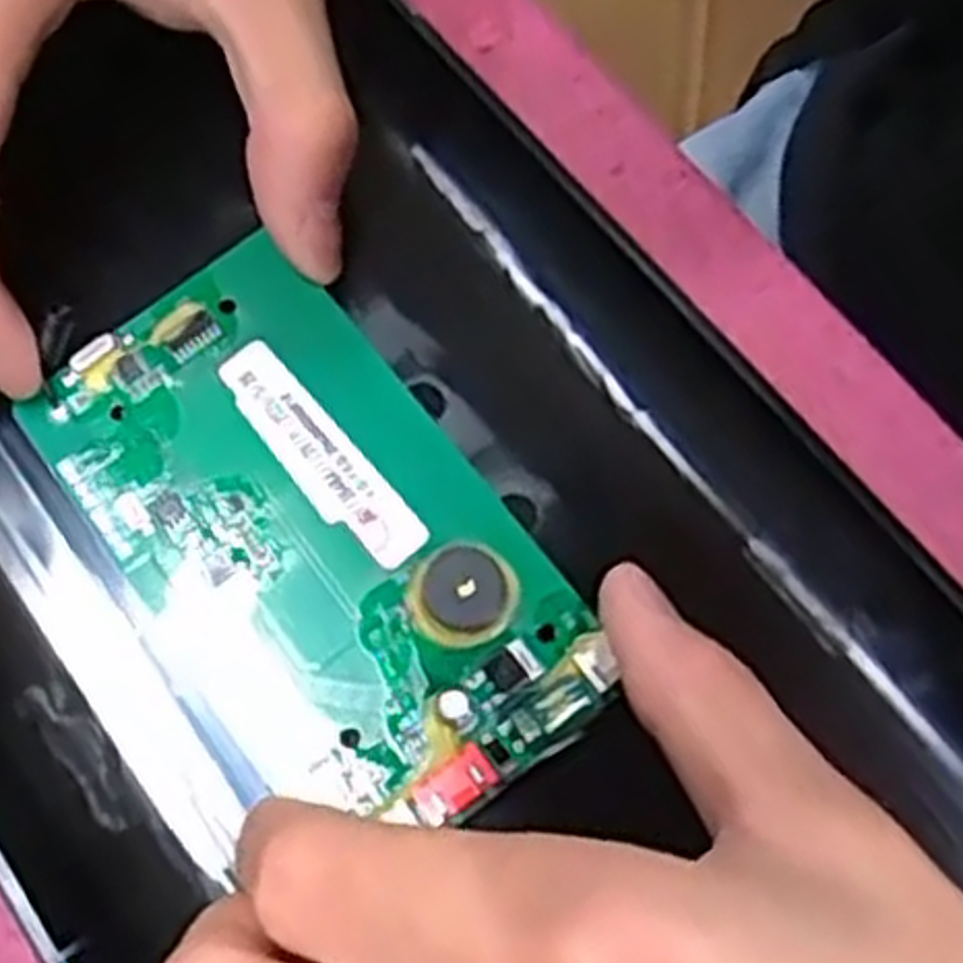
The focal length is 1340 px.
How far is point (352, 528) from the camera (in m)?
0.227
